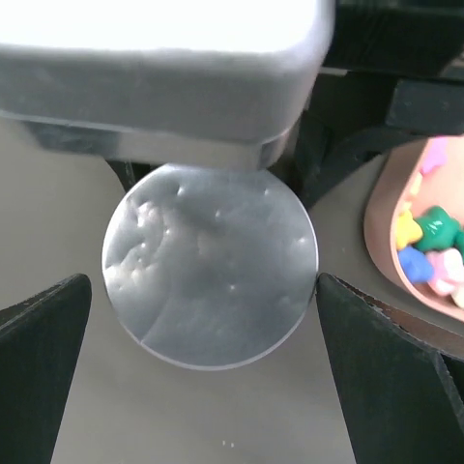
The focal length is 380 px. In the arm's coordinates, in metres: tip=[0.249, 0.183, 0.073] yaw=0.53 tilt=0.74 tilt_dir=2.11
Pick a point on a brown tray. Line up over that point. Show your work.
Brown tray: pixel (381, 222)
Spot straight below the gripper: (202, 286)
Gap right in the picture ≈ 0.083 m
Gap up in the picture ≈ 0.023 m
Picture right, in the arm's axes = (cos(yaw), sin(yaw)) = (cos(0.53), sin(0.53)) = (0.863, 0.506)
Picture up, in the arm's axes = (-sin(yaw), cos(yaw)) = (-0.506, 0.863)
Move = gap right × picture right + gap up × picture up = 0.083 × (0.863, 0.506) + 0.023 × (-0.506, 0.863) = (0.060, 0.062) m
Target = tip + move = (0.249, 0.183) + (0.060, 0.062) = (0.309, 0.245) m
Length of the move = √(0.060² + 0.062²) = 0.086 m
Already lined up (within 0.02 m)? 0.086 ≥ 0.02, so no
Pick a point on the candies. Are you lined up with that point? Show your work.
Candies: pixel (458, 255)
Spot straight below the gripper: (202, 286)
Gap right in the picture ≈ 0.129 m
Gap up in the picture ≈ 0.006 m
Picture right, in the arm's axes = (cos(yaw), sin(yaw)) = (cos(0.53), sin(0.53)) = (0.863, 0.506)
Picture up, in the arm's axes = (-sin(yaw), cos(yaw)) = (-0.506, 0.863)
Move = gap right × picture right + gap up × picture up = 0.129 × (0.863, 0.506) + 0.006 × (-0.506, 0.863) = (0.108, 0.070) m
Target = tip + move = (0.249, 0.183) + (0.108, 0.070) = (0.357, 0.253) m
Length of the move = √(0.108² + 0.070²) = 0.129 m
Lined up (within 0.02 m)? 0.129 ≥ 0.02, so no
